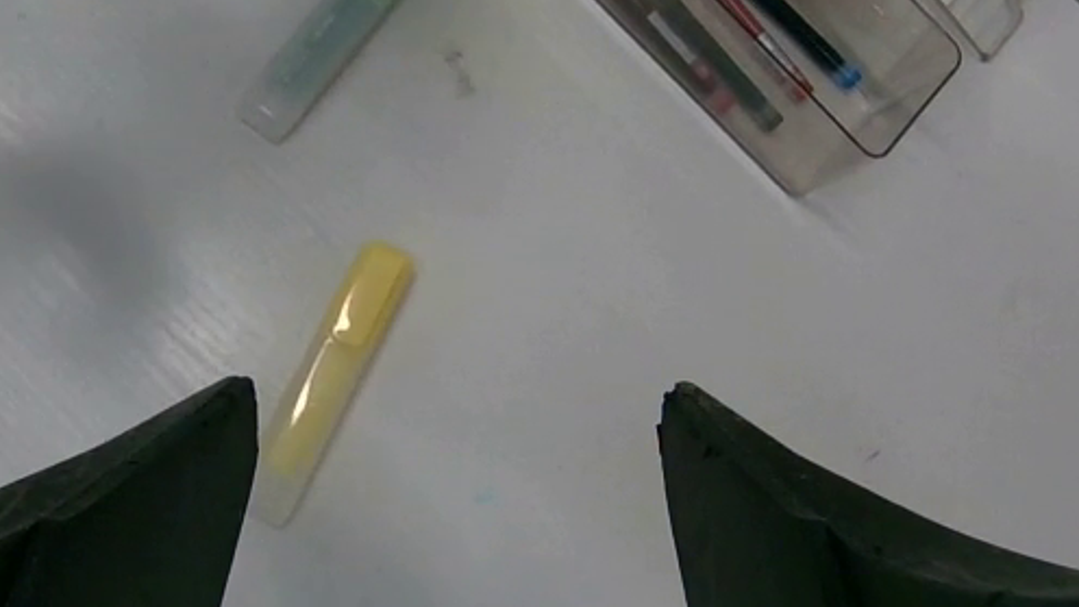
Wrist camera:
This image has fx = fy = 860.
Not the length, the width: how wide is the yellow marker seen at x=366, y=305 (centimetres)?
I'd put it at 2.2 cm.

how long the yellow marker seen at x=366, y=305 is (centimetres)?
11.6 cm.

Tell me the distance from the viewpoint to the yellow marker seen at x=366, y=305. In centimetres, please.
Roughly 34.0 cm from the viewpoint.

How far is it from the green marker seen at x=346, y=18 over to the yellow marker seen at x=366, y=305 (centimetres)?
Roughly 12.4 cm.

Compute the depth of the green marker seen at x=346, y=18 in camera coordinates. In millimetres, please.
I'd estimate 362 mm.

